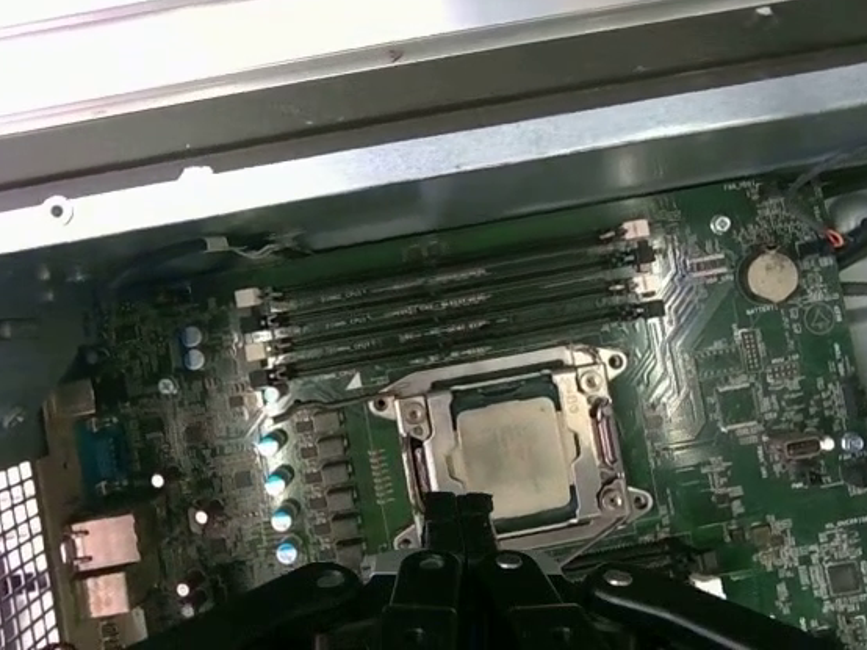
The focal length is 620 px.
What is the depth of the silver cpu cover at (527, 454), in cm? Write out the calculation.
True size ≈ 8.1 cm
Edge pixels: (409, 475), (618, 438)
Size in pixels = √((618 − 409)² + (475 − 438)²) = 212 px
Depth = focal length × true size ÷ size in pixels = 620 × 8.1 ÷ 212 = 23.7 cm
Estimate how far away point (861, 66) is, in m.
0.099
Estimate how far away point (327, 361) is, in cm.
24.4
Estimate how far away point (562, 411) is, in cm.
23.8
